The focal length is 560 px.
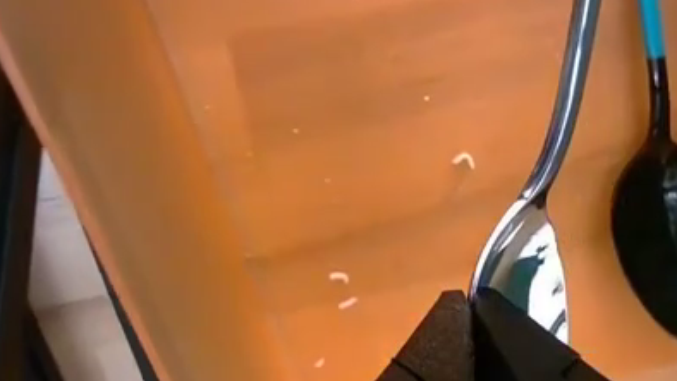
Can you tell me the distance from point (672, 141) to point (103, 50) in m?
0.164

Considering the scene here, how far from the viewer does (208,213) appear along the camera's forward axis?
16.8cm

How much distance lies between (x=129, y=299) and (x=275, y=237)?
6.7cm

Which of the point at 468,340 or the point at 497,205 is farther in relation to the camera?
the point at 497,205

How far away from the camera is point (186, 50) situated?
16.5 cm

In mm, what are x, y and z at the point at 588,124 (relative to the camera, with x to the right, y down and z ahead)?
(80, -21, 170)

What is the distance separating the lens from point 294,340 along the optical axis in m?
0.191

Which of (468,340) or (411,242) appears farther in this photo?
(411,242)

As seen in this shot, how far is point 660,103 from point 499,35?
57 mm

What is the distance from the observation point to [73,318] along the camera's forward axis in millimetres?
156

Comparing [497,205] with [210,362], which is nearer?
[210,362]

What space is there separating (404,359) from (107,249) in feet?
0.223

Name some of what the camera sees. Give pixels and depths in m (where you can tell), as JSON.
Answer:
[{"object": "orange mat", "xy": [287, 90], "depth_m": 0.168}, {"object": "steel spoon", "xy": [533, 272]}]

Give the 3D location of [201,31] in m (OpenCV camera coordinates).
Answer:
(-0.037, -0.044, 0.163)

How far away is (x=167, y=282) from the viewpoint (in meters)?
0.135

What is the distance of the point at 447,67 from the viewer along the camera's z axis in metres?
0.166

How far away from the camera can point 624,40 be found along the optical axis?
0.533 feet

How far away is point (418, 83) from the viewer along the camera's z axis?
168mm
